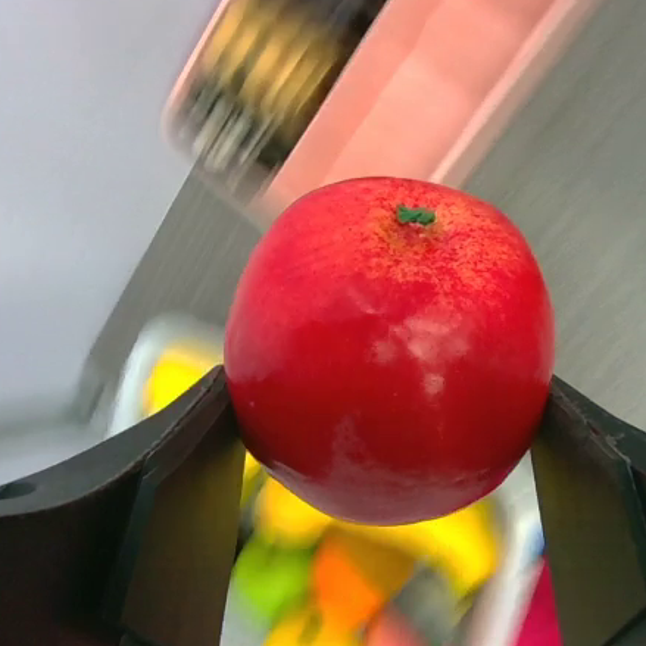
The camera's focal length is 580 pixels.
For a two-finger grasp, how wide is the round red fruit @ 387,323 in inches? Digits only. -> 2.7
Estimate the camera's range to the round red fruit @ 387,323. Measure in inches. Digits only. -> 4.1
